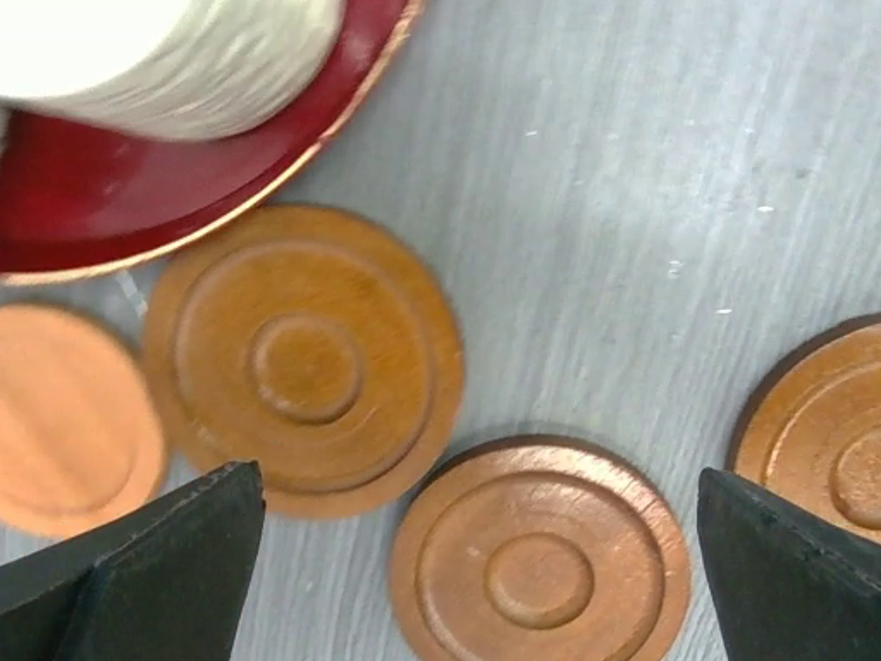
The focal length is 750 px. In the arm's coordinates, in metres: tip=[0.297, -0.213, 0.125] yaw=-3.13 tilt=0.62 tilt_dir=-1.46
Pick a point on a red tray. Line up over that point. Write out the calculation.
Red tray: pixel (102, 198)
Spot straight below the gripper: (506, 361)
Error right in the image ≈ -0.132 m
Error up in the image ≈ 0.056 m
Image right, in the arm's axes = (cos(yaw), sin(yaw)) = (cos(-3.13), sin(-3.13)) = (-1.000, -0.012)
Image up, in the arm's axes = (-sin(yaw), cos(yaw)) = (0.012, -1.000)
Move = error right × image right + error up × image up = -0.132 × (-1.000, -0.012) + 0.056 × (0.012, -1.000) = (0.133, -0.054) m
New position = tip + move = (0.297, -0.213) + (0.133, -0.054) = (0.430, -0.267) m
Distance to move = √(0.133² + (-0.054)²) = 0.144 m
Lined up to begin with (within 0.02 m)? 0.144 ≥ 0.02, so no
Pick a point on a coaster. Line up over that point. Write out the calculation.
Coaster: pixel (537, 563)
Spot straight below the gripper: (506, 361)
Error right in the image ≈ 0.012 m
Error up in the image ≈ -0.074 m
Image right, in the arm's axes = (cos(yaw), sin(yaw)) = (cos(-3.13), sin(-3.13)) = (-1.000, -0.012)
Image up, in the arm's axes = (-sin(yaw), cos(yaw)) = (0.012, -1.000)
Move = error right × image right + error up × image up = 0.012 × (-1.000, -0.012) + (-0.074) × (0.012, -1.000) = (-0.013, 0.074) m
New position = tip + move = (0.297, -0.213) + (-0.013, 0.074) = (0.284, -0.139) m
Distance to move = √((-0.013)² + 0.074²) = 0.075 m
Lined up to begin with (within 0.02 m)? 0.075 ≥ 0.02, so no
